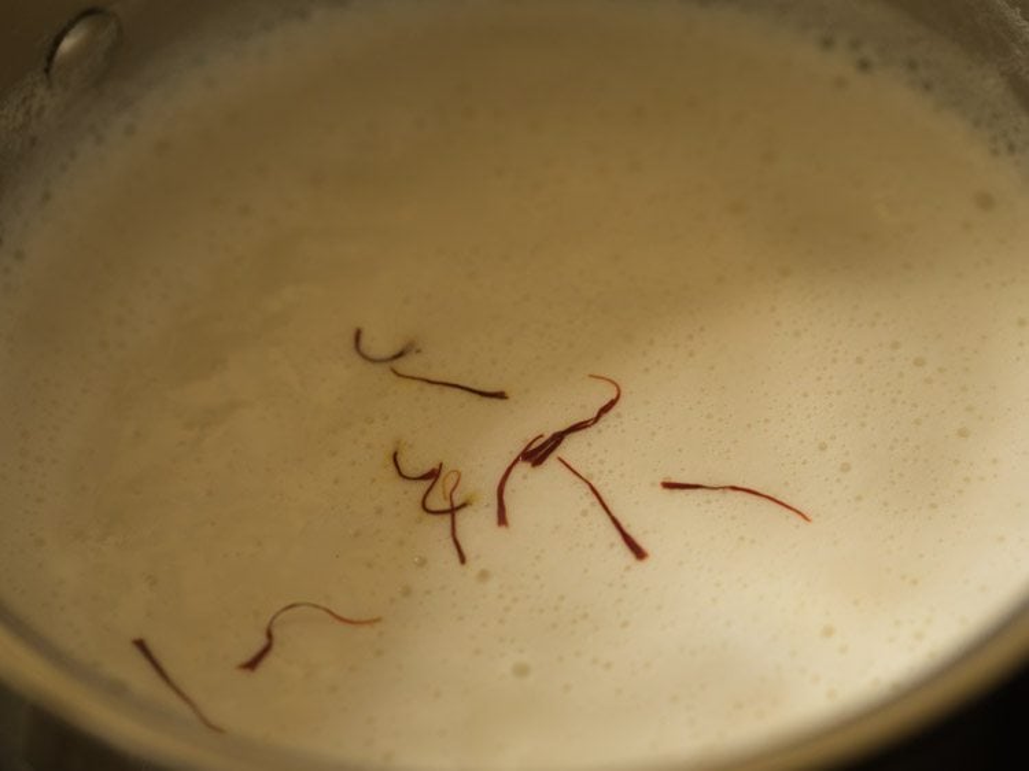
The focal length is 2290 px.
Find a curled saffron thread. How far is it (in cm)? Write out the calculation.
Location: (736, 490)
Edges: (663, 482), (810, 517)
Span in pixels = √((810 - 663)² + (517 - 482)²) = 151 px
Physical span ≈ 2.2 cm
Distance from the camera = focal length · physical span / span in pixels = 2290 · 2.2 / 151 = 33.4 cm
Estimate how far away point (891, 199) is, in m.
0.367
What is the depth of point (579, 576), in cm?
32.6
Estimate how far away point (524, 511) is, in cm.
33.3
